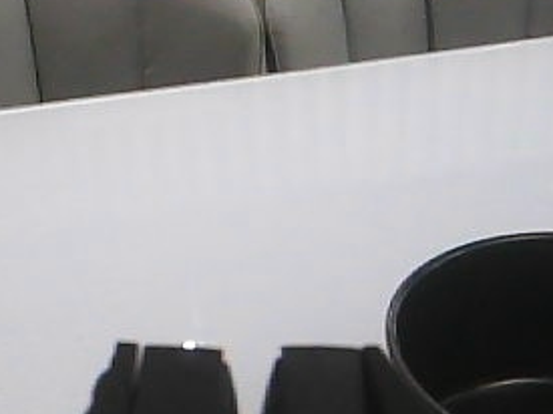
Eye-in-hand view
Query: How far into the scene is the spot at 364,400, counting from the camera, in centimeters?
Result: The camera is 10.5 centimeters from the spot at 364,400.
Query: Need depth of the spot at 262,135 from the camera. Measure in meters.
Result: 0.823 meters or so.
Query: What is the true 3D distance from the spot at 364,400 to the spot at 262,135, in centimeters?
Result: Somewhere around 72.2 centimeters.
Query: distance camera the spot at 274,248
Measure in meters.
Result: It's about 0.660 meters away.
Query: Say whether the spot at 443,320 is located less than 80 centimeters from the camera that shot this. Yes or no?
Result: Yes
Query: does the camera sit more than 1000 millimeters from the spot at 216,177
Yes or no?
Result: No
